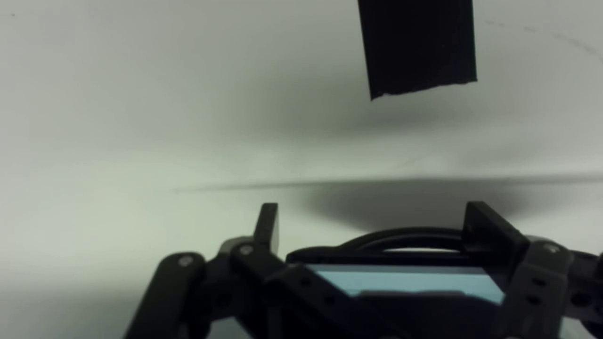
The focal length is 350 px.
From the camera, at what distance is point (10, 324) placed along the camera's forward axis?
258 mm

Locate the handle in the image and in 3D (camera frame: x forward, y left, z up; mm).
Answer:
(414, 238), at (191, -61, -37)

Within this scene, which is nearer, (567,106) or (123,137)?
(567,106)

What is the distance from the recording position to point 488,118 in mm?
169

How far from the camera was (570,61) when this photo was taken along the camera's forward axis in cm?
15.7

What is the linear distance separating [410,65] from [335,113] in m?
0.043

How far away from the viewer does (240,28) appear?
171mm

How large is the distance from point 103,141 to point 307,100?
12.2 cm

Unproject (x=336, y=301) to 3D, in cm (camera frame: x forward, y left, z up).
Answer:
(8.5, -0.8, -3.2)

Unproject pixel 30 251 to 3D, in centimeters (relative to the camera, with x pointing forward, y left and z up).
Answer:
(23.4, 18.5, -5.4)

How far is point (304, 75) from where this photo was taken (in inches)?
6.85

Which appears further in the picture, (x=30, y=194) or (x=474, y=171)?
(x=30, y=194)

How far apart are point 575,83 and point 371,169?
0.101m

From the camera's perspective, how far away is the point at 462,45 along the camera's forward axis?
160 mm

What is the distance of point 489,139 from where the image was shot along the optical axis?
0.172 metres

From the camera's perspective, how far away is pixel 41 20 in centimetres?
18.3

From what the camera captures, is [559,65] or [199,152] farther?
[199,152]

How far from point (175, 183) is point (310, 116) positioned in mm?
90
